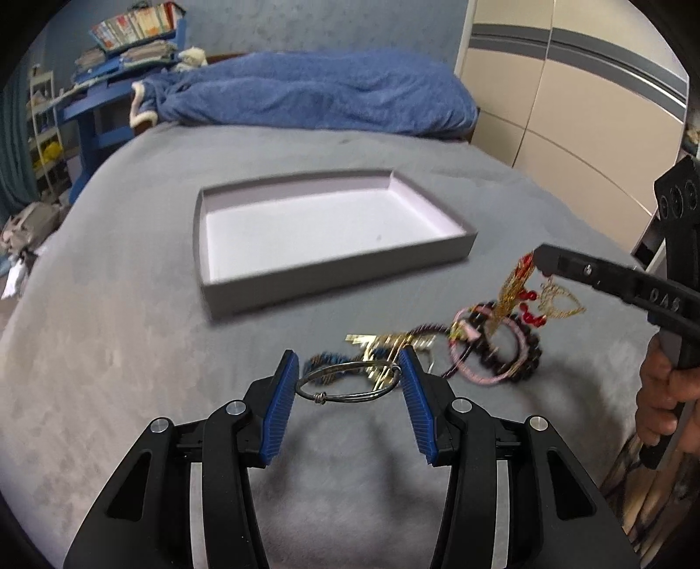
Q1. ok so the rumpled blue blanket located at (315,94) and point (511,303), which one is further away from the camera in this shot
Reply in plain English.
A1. That's the rumpled blue blanket located at (315,94).

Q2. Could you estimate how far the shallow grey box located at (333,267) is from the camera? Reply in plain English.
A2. Maybe 21.6 cm.

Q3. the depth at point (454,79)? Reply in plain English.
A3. It's roughly 85.3 cm from the lens.

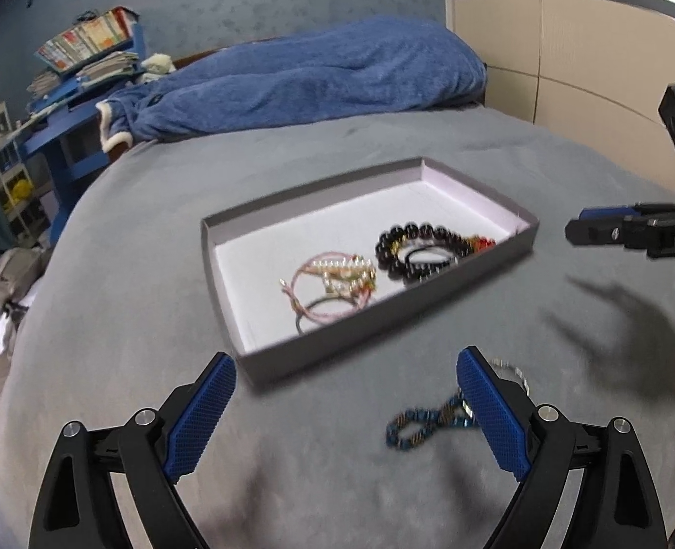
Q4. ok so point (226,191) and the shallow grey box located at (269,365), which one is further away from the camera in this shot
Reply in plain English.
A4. That's point (226,191).

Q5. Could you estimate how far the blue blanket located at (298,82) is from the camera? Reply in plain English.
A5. Maybe 81.6 cm.

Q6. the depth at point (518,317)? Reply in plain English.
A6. It's roughly 20.3 cm from the lens.

